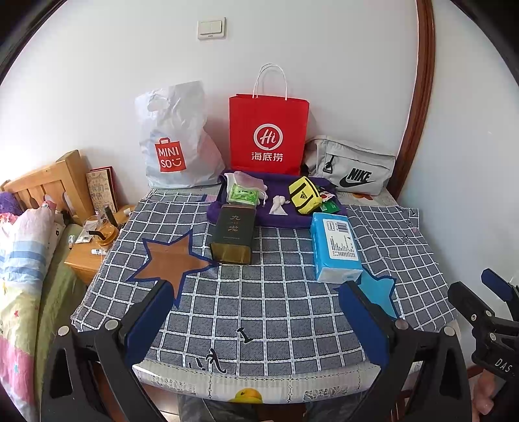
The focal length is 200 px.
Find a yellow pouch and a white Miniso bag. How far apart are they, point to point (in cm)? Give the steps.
Yellow pouch: at (305, 194), depth ≈ 53.2 cm
White Miniso bag: at (173, 139), depth ≈ 45.7 cm
Difference in the image plane ≈ 37.8 cm
Depth difference = 53.2 − 45.7 = 7.5 cm
Distance = √(difference in the image plane² + depth difference²) = √(37.8² + 7.5²) = 38.5 cm
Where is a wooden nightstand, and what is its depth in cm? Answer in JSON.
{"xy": [93, 244], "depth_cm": 60.2}
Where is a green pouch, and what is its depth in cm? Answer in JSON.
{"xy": [243, 194], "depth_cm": 50.5}
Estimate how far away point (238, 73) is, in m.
0.50
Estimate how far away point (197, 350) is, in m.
0.27
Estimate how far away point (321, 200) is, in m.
0.49
